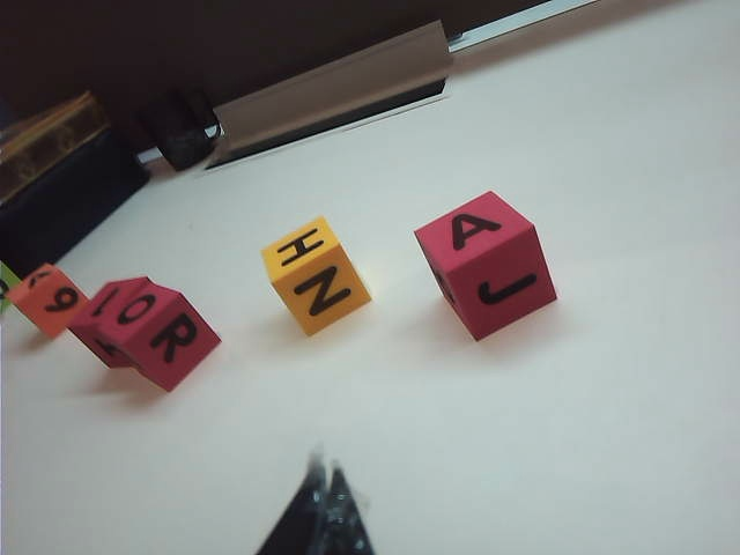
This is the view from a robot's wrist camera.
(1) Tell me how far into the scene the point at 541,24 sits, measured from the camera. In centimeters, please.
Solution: About 64.7 centimeters from the camera.
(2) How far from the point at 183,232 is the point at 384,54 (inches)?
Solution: Best guess: 13.3 inches.
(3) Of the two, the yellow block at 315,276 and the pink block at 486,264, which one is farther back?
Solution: The yellow block is deeper.
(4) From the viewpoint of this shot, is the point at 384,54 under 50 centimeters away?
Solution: no
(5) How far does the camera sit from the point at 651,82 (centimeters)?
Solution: The camera is 42.4 centimeters from the point at 651,82.
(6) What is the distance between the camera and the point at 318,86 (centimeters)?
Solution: 72.6 centimeters.
